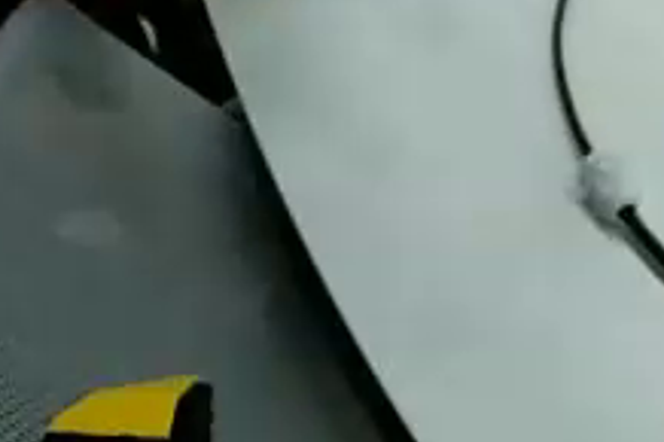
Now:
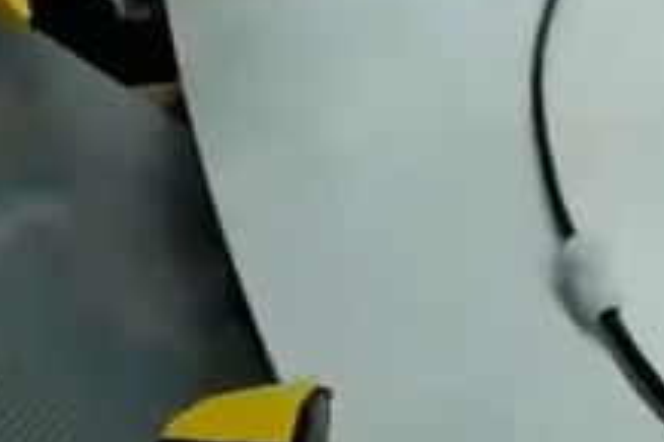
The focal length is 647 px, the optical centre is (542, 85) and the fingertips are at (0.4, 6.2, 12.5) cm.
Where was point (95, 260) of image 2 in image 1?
[164, 250]
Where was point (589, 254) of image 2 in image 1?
[607, 165]
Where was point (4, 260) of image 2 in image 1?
[76, 246]
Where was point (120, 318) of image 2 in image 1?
[192, 302]
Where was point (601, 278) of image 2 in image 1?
[619, 182]
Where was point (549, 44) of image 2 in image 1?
[567, 25]
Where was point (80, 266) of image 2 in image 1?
[150, 255]
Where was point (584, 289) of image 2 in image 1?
[604, 192]
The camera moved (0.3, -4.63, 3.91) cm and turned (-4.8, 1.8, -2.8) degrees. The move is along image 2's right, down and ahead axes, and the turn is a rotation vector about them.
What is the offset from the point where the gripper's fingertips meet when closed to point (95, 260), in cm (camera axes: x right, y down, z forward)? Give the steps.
Match in image 1: (164, 250)
Lens distortion: too large to triangulate
Depth by eye ≈ 25.4 cm
Right of the camera ≈ -22.0 cm
Down from the camera ≈ 8.6 cm
Offset = (right, down, depth) - fingertips = (-22.0, 8.6, 25.4) - (0.4, 6.2, 12.5) = (-22.4, 2.4, 12.9) cm
Between the fingers? no
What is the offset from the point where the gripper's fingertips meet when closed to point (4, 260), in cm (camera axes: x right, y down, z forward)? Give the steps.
Match in image 1: (76, 246)
Lens distortion: too large to triangulate
Depth by eye ≈ 20.4 cm
Right of the camera ≈ -23.8 cm
Down from the camera ≈ 7.8 cm
Offset = (right, down, depth) - fingertips = (-23.8, 7.8, 20.4) - (0.4, 6.2, 12.5) = (-24.2, 1.6, 7.9) cm
Between the fingers? no
